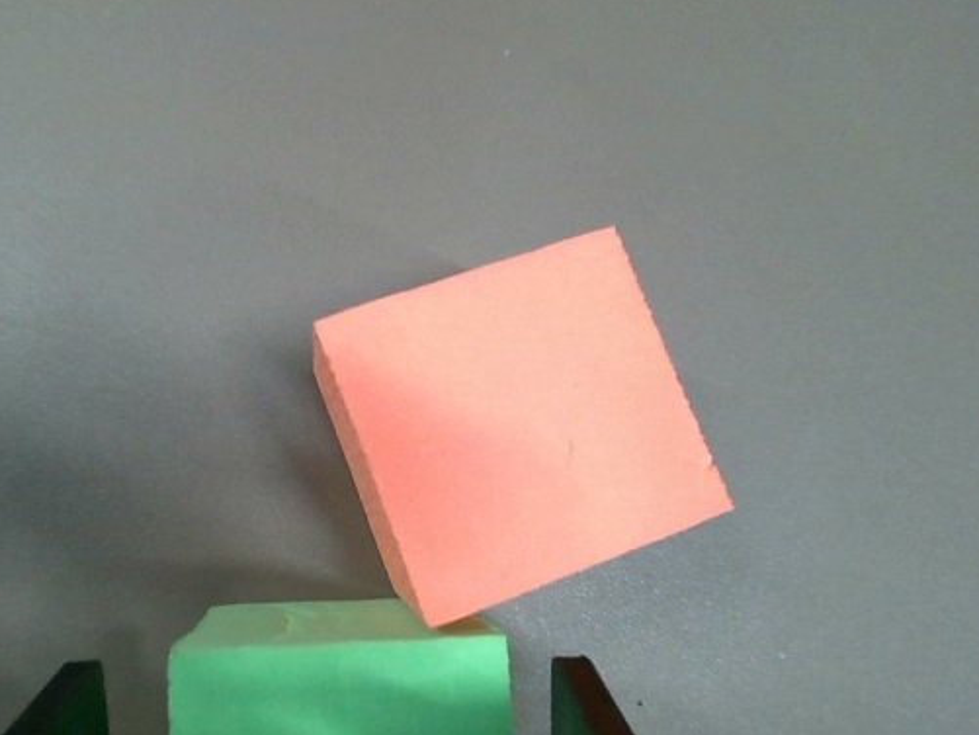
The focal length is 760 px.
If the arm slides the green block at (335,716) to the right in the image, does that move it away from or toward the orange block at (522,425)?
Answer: toward
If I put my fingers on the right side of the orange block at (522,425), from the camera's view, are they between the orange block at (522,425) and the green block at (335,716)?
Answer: no
